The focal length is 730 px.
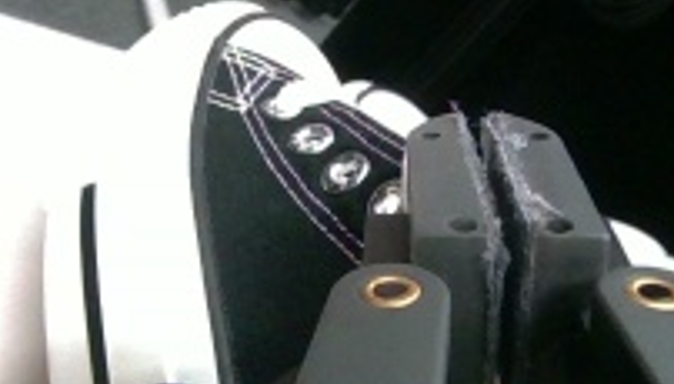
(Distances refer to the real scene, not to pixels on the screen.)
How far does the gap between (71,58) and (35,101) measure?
2.8 centimetres

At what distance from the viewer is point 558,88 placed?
1.489 m

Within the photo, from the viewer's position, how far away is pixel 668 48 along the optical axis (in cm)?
132.3

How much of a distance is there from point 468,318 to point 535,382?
11 mm

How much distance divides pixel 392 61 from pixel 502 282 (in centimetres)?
163.5

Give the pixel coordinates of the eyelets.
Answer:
[345,168]

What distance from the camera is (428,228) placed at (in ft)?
0.267

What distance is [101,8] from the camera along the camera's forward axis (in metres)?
1.831

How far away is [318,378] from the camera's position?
6.2 cm

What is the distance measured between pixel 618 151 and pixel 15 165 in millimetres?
1310

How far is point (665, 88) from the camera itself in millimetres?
1316

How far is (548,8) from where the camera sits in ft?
5.036

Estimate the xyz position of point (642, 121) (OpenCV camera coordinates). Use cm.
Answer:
(59.0, -13.4, 133.9)

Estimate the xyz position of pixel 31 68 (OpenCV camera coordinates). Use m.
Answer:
(-0.093, -0.039, 0.232)

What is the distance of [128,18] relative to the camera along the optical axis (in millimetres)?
1880
